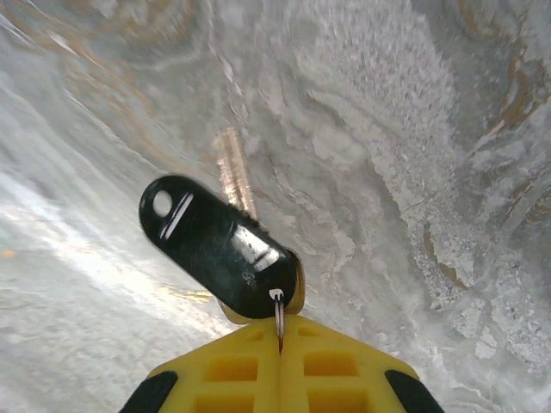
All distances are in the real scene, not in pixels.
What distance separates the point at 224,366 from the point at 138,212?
92 mm

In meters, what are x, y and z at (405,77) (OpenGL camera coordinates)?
(0.056, 0.056, -0.144)

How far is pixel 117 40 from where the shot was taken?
133mm

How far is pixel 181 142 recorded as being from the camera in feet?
0.462

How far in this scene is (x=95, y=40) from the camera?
0.435 feet

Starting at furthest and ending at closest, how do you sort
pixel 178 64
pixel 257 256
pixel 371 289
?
1. pixel 371 289
2. pixel 178 64
3. pixel 257 256

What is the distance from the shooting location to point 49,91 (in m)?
0.134

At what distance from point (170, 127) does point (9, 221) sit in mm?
78

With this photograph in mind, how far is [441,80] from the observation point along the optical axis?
0.146 metres

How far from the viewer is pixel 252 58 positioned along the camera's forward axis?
0.138 meters

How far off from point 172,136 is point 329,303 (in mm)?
102

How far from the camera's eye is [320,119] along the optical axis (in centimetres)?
14.4

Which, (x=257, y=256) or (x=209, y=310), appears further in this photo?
(x=209, y=310)

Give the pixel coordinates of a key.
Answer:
[216,246]

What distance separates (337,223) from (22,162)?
0.443 feet

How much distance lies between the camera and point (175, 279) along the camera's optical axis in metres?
0.149

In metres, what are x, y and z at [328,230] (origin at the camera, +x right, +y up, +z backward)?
(0.023, -0.010, -0.152)

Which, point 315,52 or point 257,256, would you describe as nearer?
point 257,256
